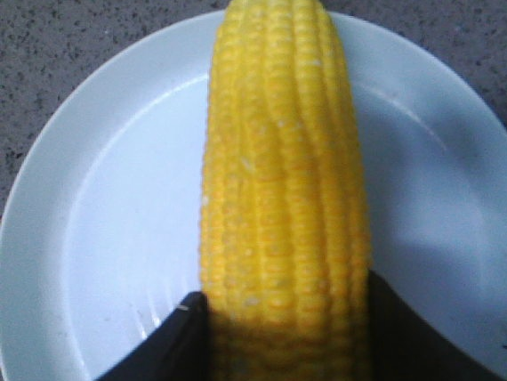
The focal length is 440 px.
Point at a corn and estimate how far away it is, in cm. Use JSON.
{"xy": [285, 246], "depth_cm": 10.4}
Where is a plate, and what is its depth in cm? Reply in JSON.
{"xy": [100, 246], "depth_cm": 17.0}
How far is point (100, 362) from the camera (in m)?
0.17
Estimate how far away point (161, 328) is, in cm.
9.4
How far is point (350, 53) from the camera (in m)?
0.15
